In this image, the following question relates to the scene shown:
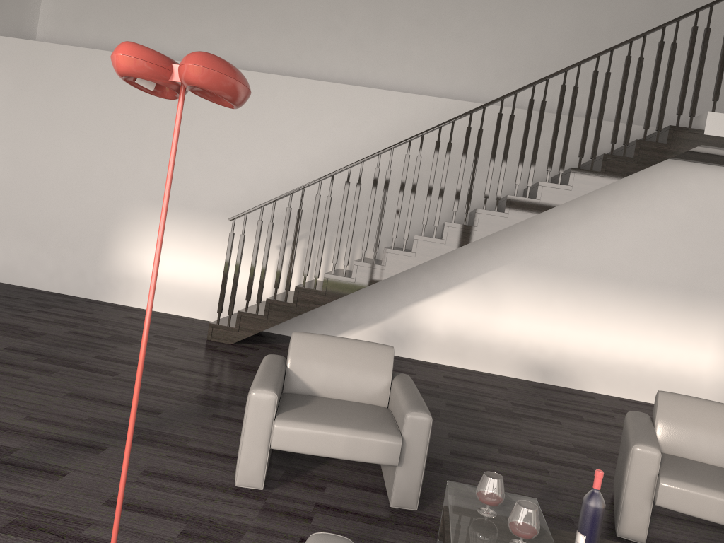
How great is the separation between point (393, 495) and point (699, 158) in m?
5.43

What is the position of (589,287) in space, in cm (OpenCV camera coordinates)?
(253, 45, 698)

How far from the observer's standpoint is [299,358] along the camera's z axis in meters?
3.75

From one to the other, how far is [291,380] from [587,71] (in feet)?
20.0

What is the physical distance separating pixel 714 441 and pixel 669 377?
3525mm

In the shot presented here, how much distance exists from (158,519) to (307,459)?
112 centimetres

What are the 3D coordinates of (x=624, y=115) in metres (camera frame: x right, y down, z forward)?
(3.30, -1.65, 7.87)

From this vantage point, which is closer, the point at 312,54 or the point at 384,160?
the point at 384,160

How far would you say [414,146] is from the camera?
717 centimetres

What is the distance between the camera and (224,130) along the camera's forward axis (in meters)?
7.41

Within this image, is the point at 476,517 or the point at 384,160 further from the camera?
the point at 384,160

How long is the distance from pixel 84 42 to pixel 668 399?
836 centimetres

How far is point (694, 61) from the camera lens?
25.5ft

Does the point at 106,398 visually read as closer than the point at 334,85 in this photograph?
Yes

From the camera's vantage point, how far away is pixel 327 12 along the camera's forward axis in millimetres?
8263

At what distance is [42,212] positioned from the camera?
7686mm

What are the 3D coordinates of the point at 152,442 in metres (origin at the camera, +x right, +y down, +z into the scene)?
(-1.20, 1.12, 3.59)

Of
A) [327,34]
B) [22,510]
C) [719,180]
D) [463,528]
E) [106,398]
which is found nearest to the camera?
[463,528]

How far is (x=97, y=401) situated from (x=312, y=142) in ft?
13.3

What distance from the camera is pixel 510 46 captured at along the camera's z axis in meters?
8.01

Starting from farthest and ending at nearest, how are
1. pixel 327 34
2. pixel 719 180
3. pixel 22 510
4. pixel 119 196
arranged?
1. pixel 327 34
2. pixel 119 196
3. pixel 719 180
4. pixel 22 510

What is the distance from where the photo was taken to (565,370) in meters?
7.02

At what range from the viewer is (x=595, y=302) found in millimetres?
6978
